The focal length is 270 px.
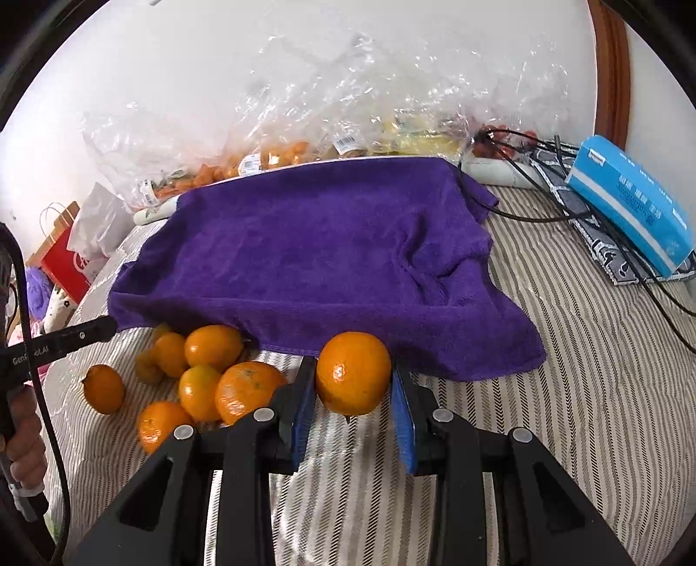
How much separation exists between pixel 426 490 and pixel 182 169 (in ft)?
1.890

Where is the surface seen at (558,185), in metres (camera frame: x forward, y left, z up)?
(0.208, -0.222, 0.107)

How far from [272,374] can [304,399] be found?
5.3 cm

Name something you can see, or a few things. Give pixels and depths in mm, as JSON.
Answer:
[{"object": "orange", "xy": [353, 372], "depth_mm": 96}, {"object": "purple towel", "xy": [321, 244], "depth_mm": 230}]

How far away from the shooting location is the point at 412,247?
0.198 meters

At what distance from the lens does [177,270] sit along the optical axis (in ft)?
0.847

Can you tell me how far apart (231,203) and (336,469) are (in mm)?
319

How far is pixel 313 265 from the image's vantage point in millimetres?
213

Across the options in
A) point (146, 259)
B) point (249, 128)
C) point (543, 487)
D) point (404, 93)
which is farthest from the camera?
point (249, 128)

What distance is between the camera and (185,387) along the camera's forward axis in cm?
12.8

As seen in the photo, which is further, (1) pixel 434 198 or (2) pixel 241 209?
(2) pixel 241 209

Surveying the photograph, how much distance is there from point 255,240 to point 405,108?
0.812ft

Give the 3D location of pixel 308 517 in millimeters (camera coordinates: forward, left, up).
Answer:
(94, 20, -115)

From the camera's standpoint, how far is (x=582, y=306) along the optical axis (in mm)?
142

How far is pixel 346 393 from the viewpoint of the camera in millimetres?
94

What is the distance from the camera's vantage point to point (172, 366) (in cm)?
15.2

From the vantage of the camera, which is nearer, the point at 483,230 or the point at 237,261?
the point at 483,230

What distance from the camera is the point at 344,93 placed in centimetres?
31.5
